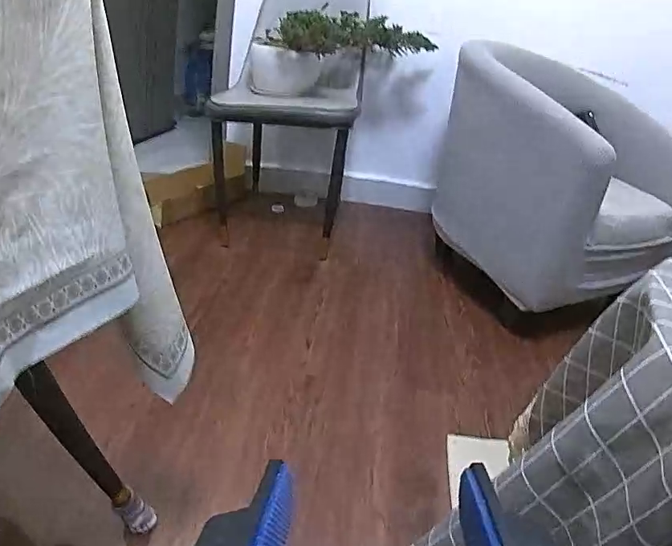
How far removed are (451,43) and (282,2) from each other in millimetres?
571

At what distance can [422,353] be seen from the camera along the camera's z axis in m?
1.09

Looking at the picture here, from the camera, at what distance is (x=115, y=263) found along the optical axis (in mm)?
376

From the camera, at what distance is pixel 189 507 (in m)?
0.69

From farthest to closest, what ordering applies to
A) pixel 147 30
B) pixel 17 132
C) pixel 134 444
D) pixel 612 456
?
pixel 147 30, pixel 134 444, pixel 612 456, pixel 17 132

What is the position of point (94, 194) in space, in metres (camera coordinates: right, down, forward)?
(-0.186, -0.066, 0.347)

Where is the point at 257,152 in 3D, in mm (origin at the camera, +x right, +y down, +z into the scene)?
(-277, -427, 1686)

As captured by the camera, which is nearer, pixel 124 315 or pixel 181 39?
pixel 124 315

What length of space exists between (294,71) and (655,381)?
1238mm

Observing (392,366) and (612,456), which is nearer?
(612,456)

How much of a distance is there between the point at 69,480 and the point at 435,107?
153.4cm

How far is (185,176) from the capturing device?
1687mm

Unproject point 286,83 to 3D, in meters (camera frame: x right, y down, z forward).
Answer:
(-0.144, -0.534, 1.314)

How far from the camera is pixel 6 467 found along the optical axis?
693mm

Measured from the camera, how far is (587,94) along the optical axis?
138.5cm

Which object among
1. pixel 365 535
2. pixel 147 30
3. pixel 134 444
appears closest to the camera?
pixel 365 535

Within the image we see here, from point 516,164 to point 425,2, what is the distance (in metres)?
0.78

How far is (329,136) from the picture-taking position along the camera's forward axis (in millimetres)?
1722

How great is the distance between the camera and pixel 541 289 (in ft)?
3.49

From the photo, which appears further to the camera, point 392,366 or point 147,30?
point 147,30

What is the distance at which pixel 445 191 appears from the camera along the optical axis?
52.14 inches

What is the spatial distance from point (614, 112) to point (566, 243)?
0.70m

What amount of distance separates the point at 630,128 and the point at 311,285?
110.1cm
